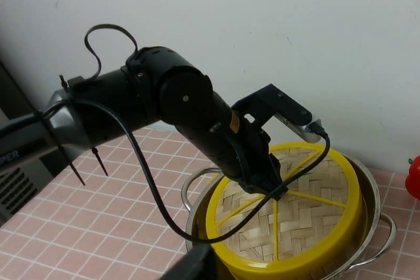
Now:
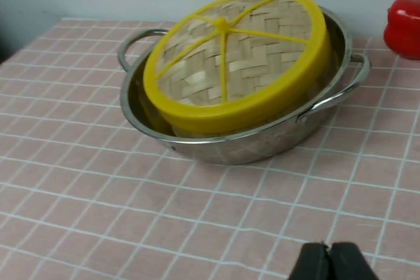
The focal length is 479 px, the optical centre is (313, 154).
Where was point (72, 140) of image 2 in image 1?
[136, 260]
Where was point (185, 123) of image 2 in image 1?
[242, 273]
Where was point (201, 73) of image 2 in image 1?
[256, 230]
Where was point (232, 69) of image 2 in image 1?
[282, 229]
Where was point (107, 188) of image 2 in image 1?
out of view
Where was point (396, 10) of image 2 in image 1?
[416, 167]
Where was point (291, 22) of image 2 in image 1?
[330, 184]
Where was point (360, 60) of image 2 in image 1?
[387, 221]
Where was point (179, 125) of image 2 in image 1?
[237, 273]
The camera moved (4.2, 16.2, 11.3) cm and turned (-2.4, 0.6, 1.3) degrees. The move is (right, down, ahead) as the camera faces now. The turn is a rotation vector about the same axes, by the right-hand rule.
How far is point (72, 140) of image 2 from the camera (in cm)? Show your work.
In image 1: (136, 260)
Lens distortion: small
With the camera's turn undone = (136, 260) rotated by (2.4, -0.6, -1.3) degrees = (134, 244)
Shift in y = 244 - 140 = 104 px
Pixels from centre = 244 - 154 = 90 px
Depth = (focal length * move down - pixels from centre * move ahead) / shift = (479 * 16.2 - 90 * 11.3) / 104 = (7759.8 - 1017) / 104 = 6742.8 / 104 = 64.8 cm
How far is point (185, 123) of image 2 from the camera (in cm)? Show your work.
In image 1: (242, 273)
Lens distortion: small
With the camera's turn undone = (242, 273) rotated by (2.4, -0.6, -1.3) degrees = (240, 254)
Shift in y = 254 - 123 = 131 px
Pixels from centre = 254 - 154 = 100 px
Depth = (focal length * move down - pixels from centre * move ahead) / shift = (479 * 16.2 - 100 * 11.3) / 131 = (7759.8 - 1130) / 131 = 6629.8 / 131 = 50.6 cm
